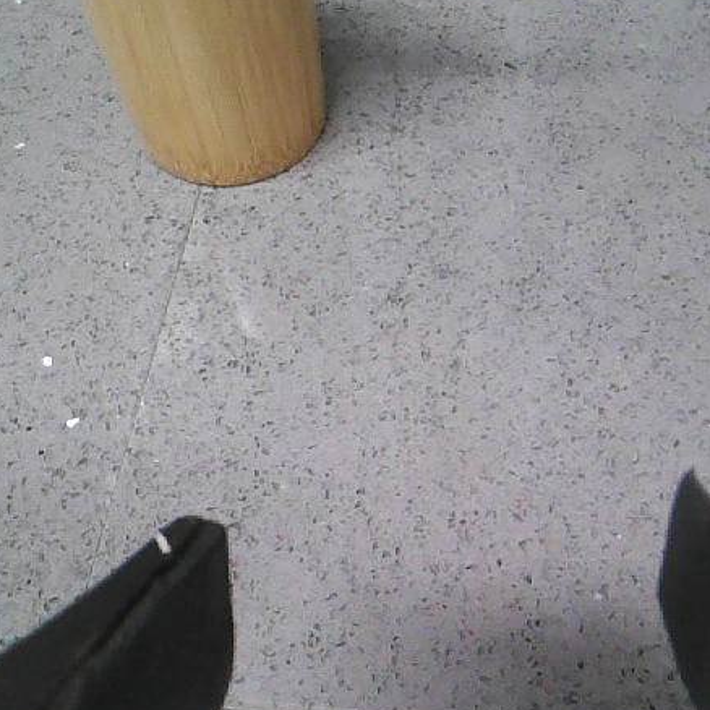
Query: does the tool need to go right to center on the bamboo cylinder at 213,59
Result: No
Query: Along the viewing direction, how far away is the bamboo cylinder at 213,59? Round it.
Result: Approx. 27 centimetres
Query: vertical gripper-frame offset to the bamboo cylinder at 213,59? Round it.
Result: 7 centimetres up
